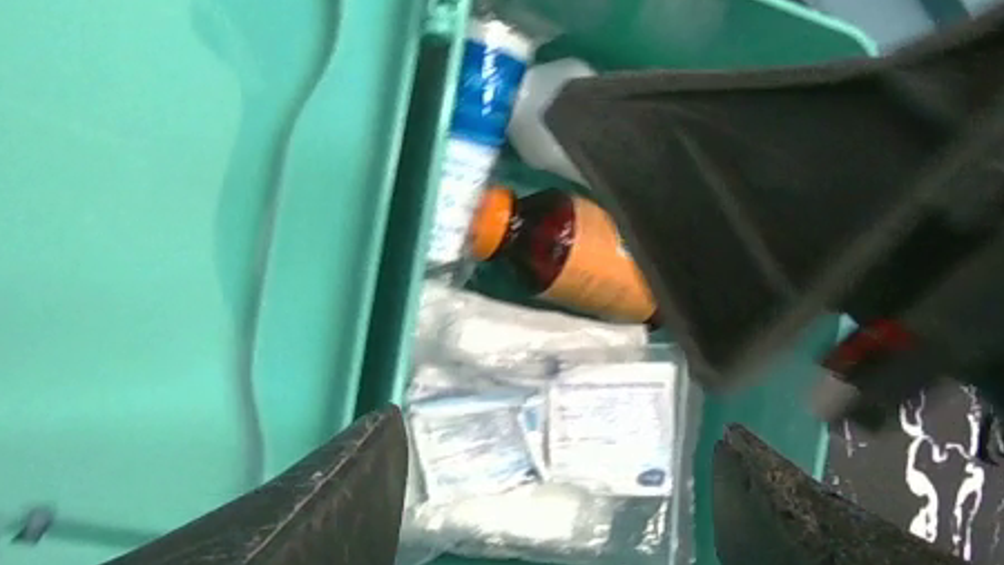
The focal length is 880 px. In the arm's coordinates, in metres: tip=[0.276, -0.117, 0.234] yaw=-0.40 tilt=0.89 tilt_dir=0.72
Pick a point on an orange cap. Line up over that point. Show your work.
Orange cap: at (498, 204)
Going straight down, the gripper lands at: (392, 362)
Gap right in the picture ~ 0.066 m
Gap up in the picture ~ 0.045 m
Picture right, in the arm's axes = (cos(yaw), sin(yaw)) = (cos(-0.40), sin(-0.40)) = (0.921, -0.389)
Picture up, in the arm's axes = (-sin(yaw), cos(yaw)) = (0.389, 0.921)
Move = gap right * picture right + gap up * picture up = 0.066 * (0.921, -0.389) + 0.045 * (0.389, 0.921) = (0.078, 0.016) m
Target = tip + move = (0.276, -0.117) + (0.078, 0.016) = (0.354, -0.101) m
Length of the move = sqrt(0.078**2 + 0.016**2) = 0.080 m
Lined up before moving (within 0.02 m)? 0.080 >= 0.02, so no
